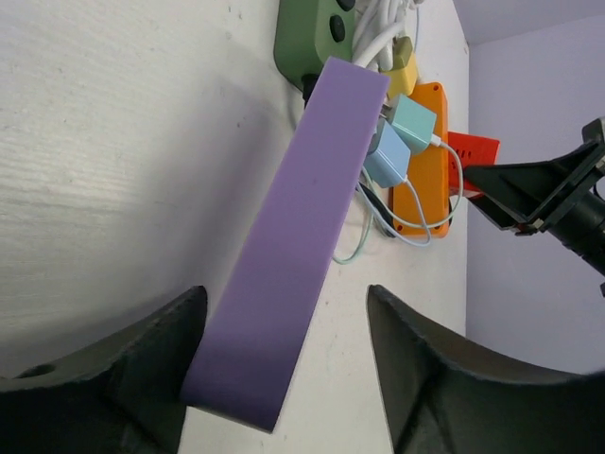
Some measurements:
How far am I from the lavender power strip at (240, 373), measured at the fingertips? 4.7 cm
